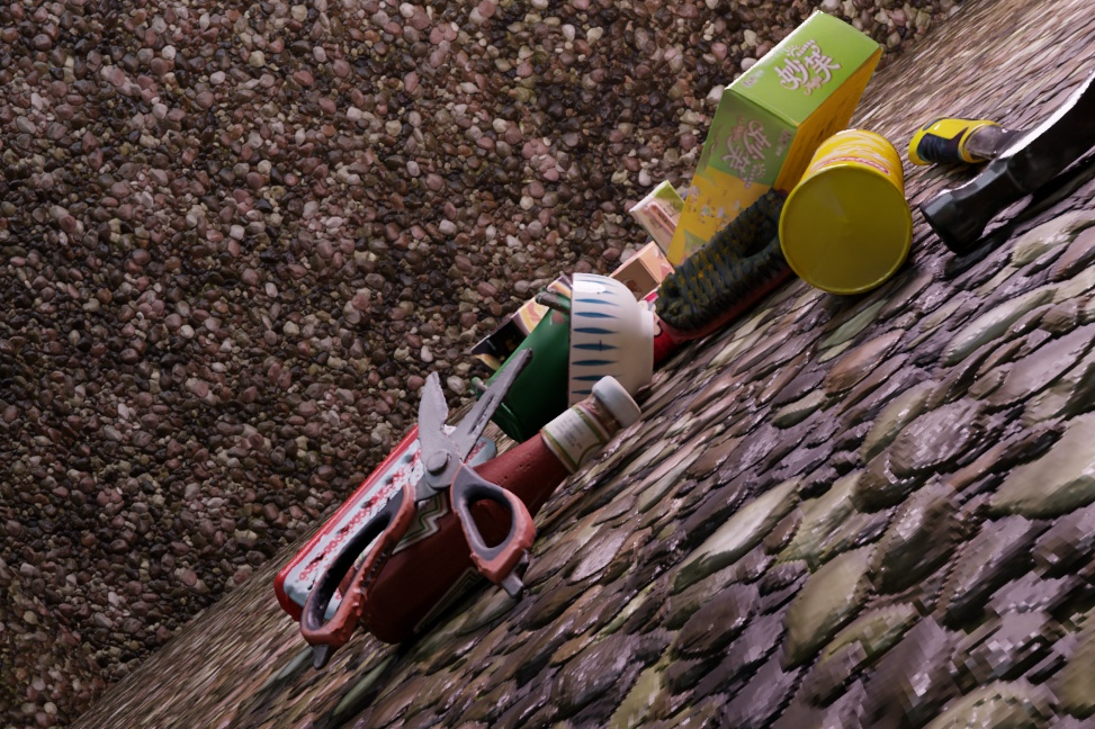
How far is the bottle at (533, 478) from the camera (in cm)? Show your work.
Edge pixels: (337, 600), (634, 400)
Real span across the line of sight ≈ 21.9 cm
Apparent span = √((634 − 337)² + (600 − 400)²) = 358 px
Focal length ≈ 1030 px
Distance = focal length × real span ÷ apparent span = 1030 × 21.9 ÷ 358 = 63.0 cm
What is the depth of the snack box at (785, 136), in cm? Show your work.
Edge pixels: (862, 32), (666, 256)
Real span across the line of sight ≈ 25.9 cm
Apparent span = √((862 − 666)² + (256 − 32)²) = 298 px
Distance = focal length × real span ÷ apparent span = 1030 × 25.9 ÷ 298 = 89.5 cm
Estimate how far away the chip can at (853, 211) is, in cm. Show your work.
Edge pixels: (844, 130), (844, 295)
Real span across the line of sight ≈ 10.4 cm
Apparent span = 295 − 130 = 165 px
Distance = focal length × real span ÷ apparent span = 1030 × 10.4 ÷ 165 = 64.9 cm
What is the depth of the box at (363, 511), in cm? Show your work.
Edge pixels: (280, 605), (485, 436)
Real span across the line of sight ≈ 22.9 cm
Apparent span = √((485 − 280)² + (605 − 436)²) = 266 px
Distance = focal length × real span ÷ apparent span = 1030 × 22.9 ÷ 266 = 88.7 cm
